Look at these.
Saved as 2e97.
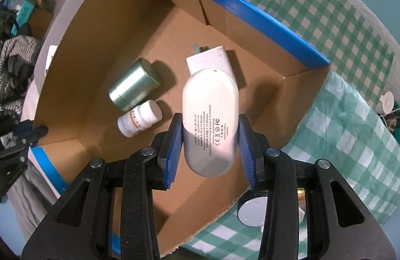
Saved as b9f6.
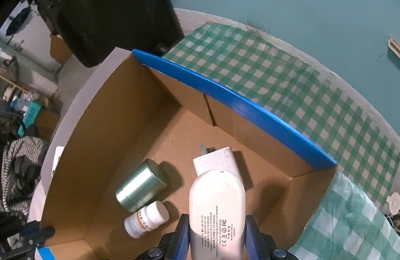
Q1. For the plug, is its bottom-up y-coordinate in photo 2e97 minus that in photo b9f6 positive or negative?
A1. Positive

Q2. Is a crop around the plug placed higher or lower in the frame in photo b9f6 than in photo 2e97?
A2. Lower

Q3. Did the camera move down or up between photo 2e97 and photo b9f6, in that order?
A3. Up

